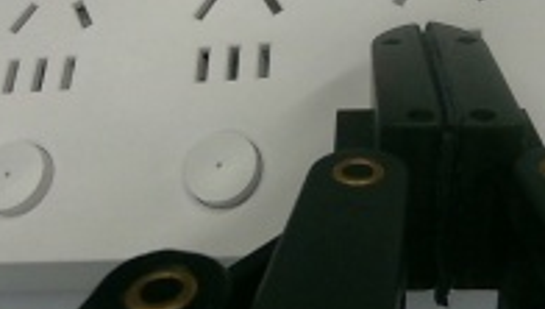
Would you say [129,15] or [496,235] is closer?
[496,235]

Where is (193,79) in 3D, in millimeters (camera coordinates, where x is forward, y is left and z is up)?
(128, 16, 16)

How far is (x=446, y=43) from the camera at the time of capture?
0.318 feet

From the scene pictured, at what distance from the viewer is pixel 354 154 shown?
0.080m

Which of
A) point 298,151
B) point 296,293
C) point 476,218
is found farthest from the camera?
point 298,151

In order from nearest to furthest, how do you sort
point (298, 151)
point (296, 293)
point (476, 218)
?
point (296, 293) → point (476, 218) → point (298, 151)

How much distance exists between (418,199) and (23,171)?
82 millimetres

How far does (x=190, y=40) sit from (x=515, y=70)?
68 millimetres

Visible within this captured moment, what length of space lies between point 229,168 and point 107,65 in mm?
39

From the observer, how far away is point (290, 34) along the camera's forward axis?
125mm

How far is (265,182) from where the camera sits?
11.6cm

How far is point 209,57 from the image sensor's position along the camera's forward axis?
132mm

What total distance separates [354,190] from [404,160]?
0.040ft

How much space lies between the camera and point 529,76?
109 millimetres

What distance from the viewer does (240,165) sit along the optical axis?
11.6 cm

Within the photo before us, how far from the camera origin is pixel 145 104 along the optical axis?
5.06 inches

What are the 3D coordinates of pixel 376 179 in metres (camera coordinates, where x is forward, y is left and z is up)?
(0.075, -0.013, -0.003)

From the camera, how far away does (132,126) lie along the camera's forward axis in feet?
0.419

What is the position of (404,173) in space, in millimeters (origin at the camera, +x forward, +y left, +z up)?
(75, -17, -2)

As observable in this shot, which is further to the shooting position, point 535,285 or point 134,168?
point 134,168

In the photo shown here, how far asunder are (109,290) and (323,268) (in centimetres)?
2.2

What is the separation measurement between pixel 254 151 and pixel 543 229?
0.203ft
